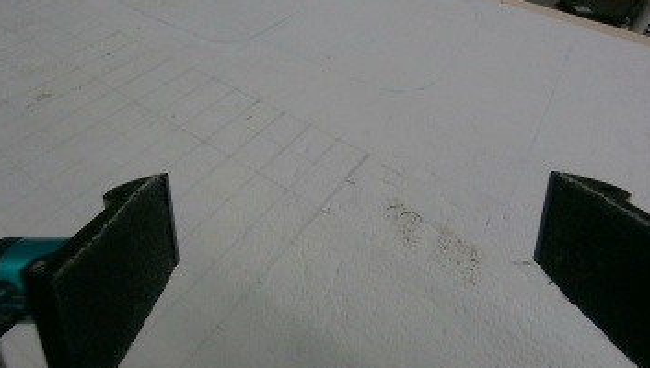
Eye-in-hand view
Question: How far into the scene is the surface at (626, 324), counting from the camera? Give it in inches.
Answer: 2.8 in

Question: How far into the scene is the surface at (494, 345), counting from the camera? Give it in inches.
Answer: 6.2 in

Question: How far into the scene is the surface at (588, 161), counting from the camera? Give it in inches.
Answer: 9.3 in

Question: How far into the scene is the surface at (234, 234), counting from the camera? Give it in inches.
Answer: 7.2 in

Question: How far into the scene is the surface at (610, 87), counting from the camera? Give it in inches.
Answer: 11.4 in

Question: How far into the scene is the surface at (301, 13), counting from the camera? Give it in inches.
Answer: 13.0 in

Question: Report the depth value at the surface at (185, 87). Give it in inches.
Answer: 10.0 in

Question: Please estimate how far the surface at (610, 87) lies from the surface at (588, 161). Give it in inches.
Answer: 3.7 in

